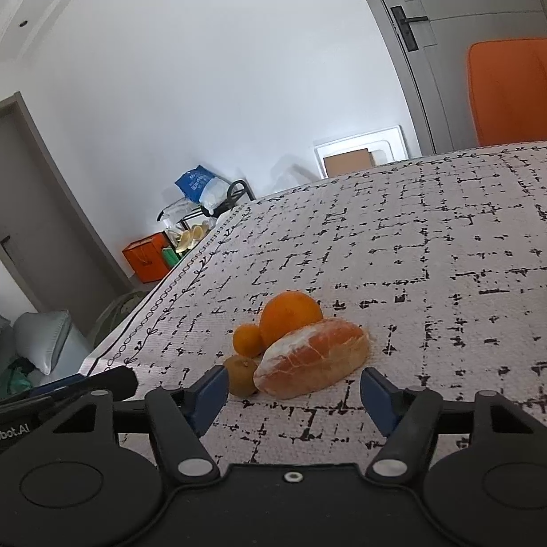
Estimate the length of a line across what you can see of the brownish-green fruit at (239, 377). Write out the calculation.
Real span ≈ 2.7 cm
Edges: (238, 397), (241, 355)
Span in pixels = √((241 − 238)² + (397 − 355)²) = 42 px
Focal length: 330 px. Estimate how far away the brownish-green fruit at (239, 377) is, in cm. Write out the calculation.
Depth = focal length × real span ÷ span in pixels = 330 × 2.7 ÷ 42 = 21.2 cm
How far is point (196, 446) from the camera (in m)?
0.064
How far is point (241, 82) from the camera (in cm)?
148.1
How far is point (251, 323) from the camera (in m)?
0.261
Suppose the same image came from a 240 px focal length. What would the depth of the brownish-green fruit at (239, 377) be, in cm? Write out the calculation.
Depth = focal length × real span ÷ span in pixels = 240 × 2.7 ÷ 42 = 15.4 cm
